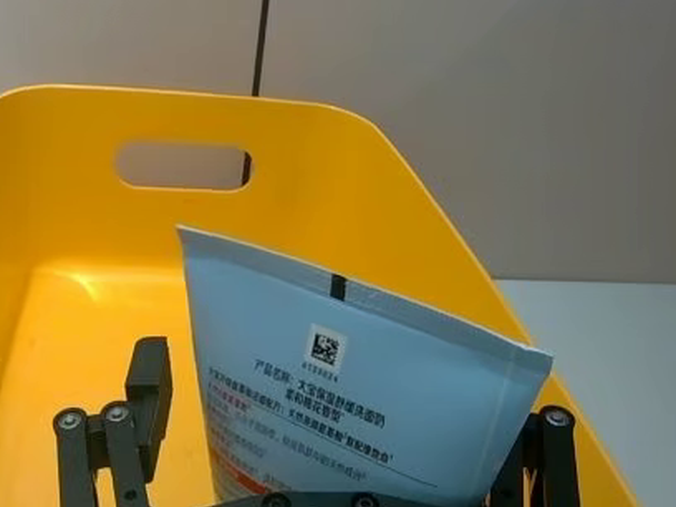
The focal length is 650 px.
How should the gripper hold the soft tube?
Gently, without squeezing it hard.

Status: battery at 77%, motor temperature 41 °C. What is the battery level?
77%

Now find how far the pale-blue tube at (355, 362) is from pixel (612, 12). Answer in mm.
About 357 millimeters.

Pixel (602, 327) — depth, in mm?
About 472 millimeters.

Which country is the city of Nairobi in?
Kenya

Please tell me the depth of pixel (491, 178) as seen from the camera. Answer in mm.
About 450 millimeters.

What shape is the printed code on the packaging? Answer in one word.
Square

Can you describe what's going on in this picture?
A pale blue squeeze tube with Chinese writing is at the gripper, in front of a yellow plastic bin with a slot in its side. Black gripper parts show along the bottom of the view. Behind the bin are a plain grey wall and a pale surface.

